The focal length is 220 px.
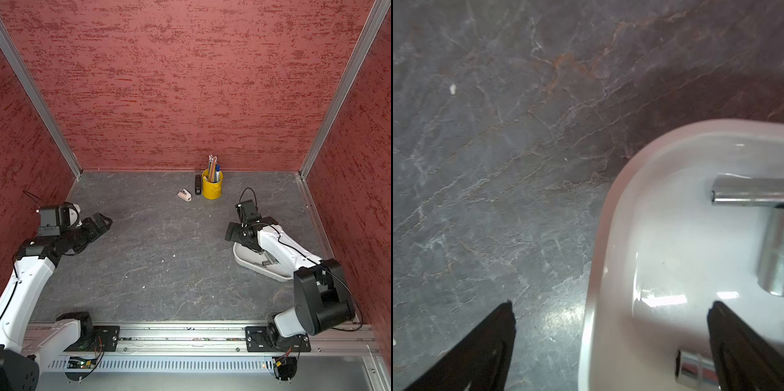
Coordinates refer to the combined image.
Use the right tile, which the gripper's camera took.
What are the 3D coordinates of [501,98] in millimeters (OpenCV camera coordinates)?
(-68, -71, 179)

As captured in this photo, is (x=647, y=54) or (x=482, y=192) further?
(x=482, y=192)

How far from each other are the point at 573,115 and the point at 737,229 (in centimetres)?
13.6

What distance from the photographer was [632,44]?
0.480 ft

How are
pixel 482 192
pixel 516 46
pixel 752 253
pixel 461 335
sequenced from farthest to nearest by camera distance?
pixel 461 335 > pixel 482 192 > pixel 516 46 > pixel 752 253

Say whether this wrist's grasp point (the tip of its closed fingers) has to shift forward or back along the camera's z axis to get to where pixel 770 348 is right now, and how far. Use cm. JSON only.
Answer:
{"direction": "back", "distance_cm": 3.2}

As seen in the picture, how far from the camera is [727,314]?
0.260ft

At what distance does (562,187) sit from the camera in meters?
0.17

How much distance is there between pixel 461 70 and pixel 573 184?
127mm

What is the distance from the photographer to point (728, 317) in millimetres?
78

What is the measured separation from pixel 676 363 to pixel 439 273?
21.2cm

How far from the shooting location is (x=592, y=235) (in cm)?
16.8

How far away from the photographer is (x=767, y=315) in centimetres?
13.9

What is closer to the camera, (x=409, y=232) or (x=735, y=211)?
(x=735, y=211)

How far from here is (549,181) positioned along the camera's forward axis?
0.17m

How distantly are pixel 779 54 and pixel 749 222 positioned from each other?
0.10 m

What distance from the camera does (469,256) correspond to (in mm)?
200

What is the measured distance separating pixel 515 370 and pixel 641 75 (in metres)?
0.25

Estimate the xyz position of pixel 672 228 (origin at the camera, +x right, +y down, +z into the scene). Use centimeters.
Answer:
(6.0, 2.2, 15.1)

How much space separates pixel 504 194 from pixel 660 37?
0.16 m

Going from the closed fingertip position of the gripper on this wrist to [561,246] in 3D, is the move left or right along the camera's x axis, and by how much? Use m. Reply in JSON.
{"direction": "left", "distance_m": 0.030}

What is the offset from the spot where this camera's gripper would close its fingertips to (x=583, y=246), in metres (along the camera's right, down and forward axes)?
(-0.012, -0.012, 0.076)

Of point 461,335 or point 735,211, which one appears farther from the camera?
point 461,335

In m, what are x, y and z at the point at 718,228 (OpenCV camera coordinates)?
(0.088, 0.021, 0.142)

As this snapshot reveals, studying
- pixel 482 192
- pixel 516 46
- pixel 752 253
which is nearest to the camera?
pixel 752 253

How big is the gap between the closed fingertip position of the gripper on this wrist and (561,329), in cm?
10.7

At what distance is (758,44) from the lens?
0.12 meters
